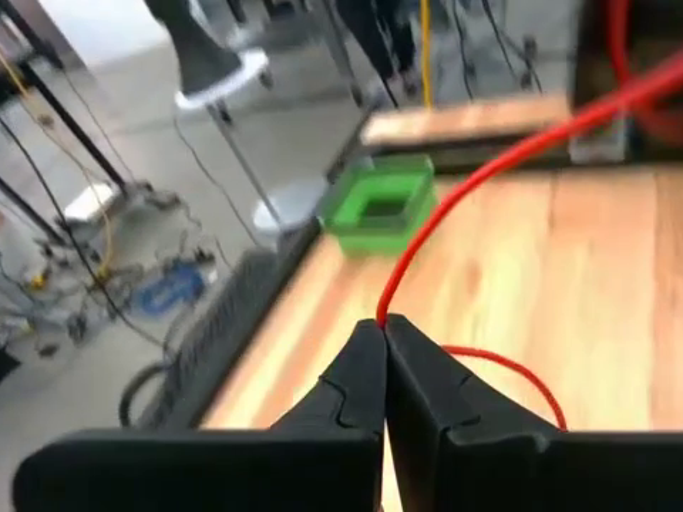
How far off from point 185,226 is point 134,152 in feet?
5.042

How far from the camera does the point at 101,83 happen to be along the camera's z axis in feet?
17.248

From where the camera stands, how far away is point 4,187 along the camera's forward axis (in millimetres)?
2437

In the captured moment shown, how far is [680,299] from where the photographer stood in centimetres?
35.3

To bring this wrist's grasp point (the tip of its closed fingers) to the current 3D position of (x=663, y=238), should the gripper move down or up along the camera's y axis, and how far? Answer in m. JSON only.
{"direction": "up", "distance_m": 0.036}

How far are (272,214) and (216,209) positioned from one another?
0.460 m

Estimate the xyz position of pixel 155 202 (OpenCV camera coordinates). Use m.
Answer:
(-1.070, -0.307, 2.655)

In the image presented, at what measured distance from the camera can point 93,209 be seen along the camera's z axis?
2541 millimetres

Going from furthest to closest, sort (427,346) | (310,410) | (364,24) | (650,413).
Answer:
1. (364,24)
2. (650,413)
3. (427,346)
4. (310,410)

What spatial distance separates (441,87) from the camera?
2330mm

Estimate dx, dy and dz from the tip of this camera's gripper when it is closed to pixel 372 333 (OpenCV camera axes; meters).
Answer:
(-0.004, -0.004, -0.016)

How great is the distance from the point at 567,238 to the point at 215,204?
7.188 feet

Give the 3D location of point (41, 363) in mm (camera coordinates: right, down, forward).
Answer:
(-1323, 475, 2016)

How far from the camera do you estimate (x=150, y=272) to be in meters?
2.183

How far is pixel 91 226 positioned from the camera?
253.4cm

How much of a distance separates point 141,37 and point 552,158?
5274 millimetres

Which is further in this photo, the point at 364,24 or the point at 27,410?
the point at 364,24

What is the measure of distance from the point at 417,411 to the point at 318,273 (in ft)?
1.550

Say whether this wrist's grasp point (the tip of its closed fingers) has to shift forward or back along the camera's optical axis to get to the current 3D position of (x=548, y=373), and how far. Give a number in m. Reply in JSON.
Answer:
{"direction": "forward", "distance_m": 0.242}

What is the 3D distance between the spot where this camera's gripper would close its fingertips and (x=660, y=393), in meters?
0.299

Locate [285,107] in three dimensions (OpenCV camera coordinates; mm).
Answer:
(-368, -970, 3017)

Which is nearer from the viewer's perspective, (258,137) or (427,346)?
(427,346)

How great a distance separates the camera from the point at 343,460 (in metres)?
0.034

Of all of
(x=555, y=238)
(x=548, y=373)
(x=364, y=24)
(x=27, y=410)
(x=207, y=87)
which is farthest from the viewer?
(x=364, y=24)

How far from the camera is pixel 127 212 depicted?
9.045ft

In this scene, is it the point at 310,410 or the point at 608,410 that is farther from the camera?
the point at 608,410

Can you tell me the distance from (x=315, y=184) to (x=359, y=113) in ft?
2.134
